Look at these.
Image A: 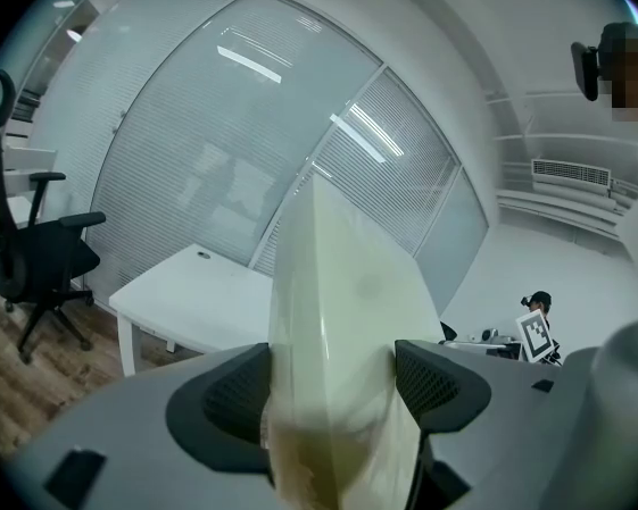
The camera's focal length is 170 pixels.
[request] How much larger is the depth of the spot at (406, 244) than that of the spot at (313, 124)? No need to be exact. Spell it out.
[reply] forty-three centimetres
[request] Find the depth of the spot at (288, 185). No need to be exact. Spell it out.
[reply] eighty-seven centimetres
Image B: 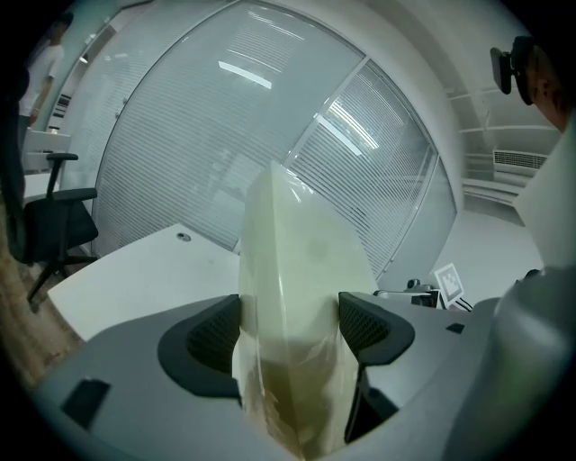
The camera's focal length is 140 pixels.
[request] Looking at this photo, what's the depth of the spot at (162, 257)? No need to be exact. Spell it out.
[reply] thirty-four centimetres
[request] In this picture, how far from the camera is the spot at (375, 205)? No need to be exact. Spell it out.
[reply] seventy-nine centimetres
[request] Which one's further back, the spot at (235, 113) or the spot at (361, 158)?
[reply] the spot at (361, 158)
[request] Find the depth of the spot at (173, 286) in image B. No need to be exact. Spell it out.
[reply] twenty-eight centimetres
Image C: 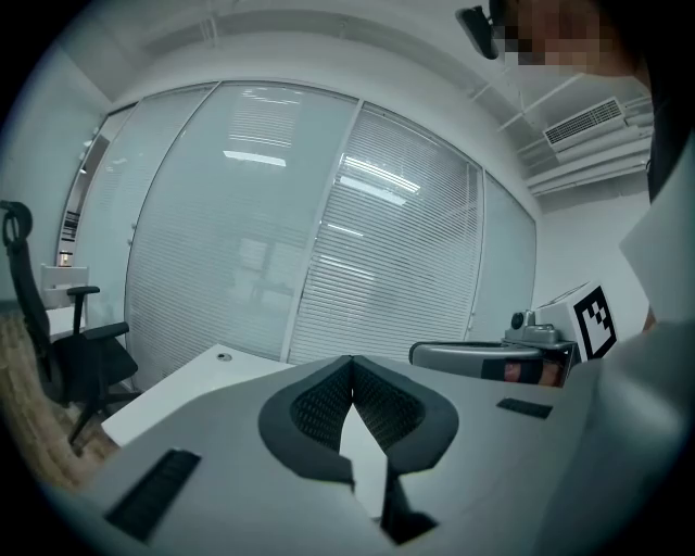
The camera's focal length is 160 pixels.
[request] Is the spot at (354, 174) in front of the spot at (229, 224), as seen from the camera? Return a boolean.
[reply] false
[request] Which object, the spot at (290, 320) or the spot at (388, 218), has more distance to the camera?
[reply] the spot at (388, 218)
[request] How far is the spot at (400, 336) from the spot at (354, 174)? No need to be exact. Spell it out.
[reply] eighty-nine centimetres
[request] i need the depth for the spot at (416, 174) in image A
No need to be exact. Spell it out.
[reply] one hundred nine centimetres
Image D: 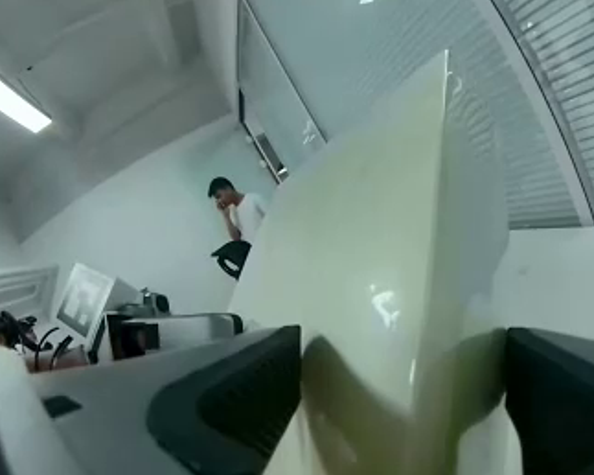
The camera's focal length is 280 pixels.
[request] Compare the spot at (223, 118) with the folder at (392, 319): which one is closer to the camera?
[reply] the folder at (392, 319)
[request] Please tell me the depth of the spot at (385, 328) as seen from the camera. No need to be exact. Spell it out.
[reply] seven centimetres
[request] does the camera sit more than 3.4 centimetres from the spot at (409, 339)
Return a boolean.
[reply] true
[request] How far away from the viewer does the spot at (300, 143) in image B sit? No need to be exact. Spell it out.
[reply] fifty-nine centimetres
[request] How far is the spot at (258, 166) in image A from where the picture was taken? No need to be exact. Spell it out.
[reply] eighty centimetres
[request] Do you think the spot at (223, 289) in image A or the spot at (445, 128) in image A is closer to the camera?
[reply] the spot at (223, 289) in image A
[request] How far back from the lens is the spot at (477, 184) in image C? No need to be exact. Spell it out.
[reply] ninety-seven centimetres
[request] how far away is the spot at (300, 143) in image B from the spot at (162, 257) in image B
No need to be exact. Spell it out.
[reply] seventy-three centimetres
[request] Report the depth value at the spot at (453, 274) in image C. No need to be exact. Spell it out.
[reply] eighty-nine centimetres
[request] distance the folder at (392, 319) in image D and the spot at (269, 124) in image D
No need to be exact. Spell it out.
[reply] two hundred nineteen centimetres
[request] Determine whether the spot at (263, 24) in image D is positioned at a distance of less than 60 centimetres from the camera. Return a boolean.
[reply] false
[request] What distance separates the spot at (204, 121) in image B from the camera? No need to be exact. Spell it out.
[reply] forty-seven centimetres
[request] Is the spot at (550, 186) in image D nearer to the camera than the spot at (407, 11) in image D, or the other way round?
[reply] the spot at (550, 186) in image D
